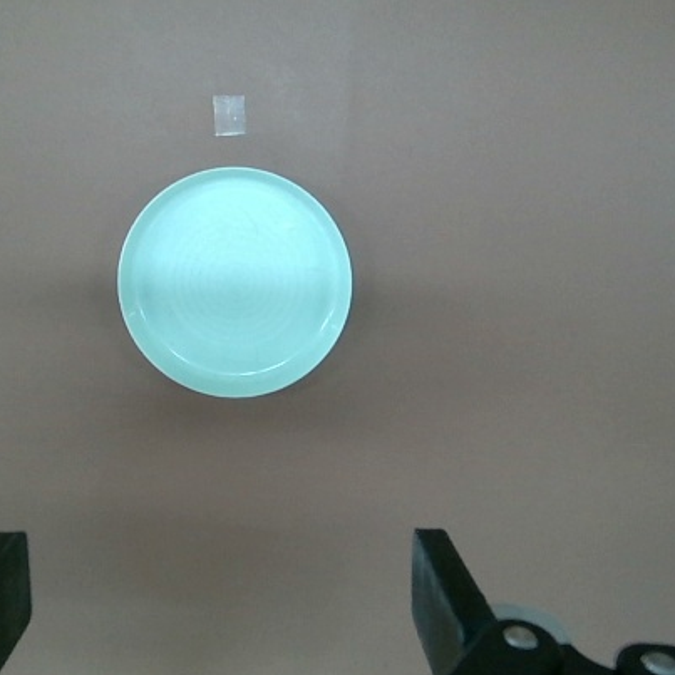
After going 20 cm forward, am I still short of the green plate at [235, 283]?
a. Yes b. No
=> a
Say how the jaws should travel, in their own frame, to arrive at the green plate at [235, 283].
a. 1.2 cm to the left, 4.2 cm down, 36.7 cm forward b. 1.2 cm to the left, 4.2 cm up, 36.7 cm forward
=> b
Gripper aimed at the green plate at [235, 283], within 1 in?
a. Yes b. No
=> b
